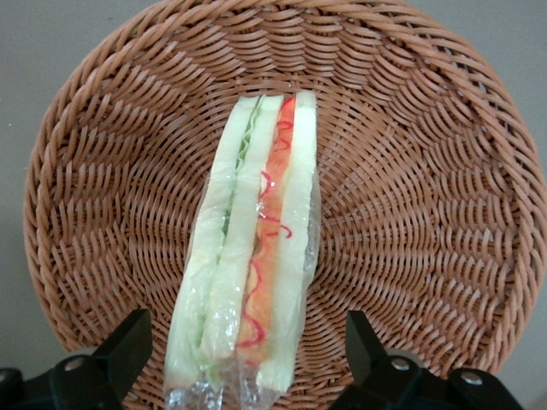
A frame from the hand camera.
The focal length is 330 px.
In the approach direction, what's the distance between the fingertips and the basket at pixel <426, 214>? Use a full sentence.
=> Measured along the approach axis, the fingertips are short of the basket at pixel <426, 214> by 6.1 centimetres.
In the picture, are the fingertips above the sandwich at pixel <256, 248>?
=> No.
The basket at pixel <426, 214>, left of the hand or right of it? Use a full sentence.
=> Relative to the end effector, the basket at pixel <426, 214> falls on the right.
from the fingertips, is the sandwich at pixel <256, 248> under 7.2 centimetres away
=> Yes
